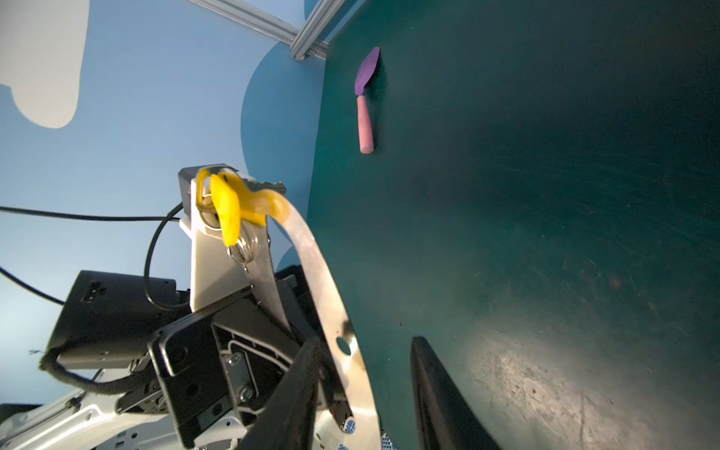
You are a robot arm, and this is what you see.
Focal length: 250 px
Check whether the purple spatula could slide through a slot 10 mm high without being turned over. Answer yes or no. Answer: no
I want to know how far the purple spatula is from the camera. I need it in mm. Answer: about 487 mm
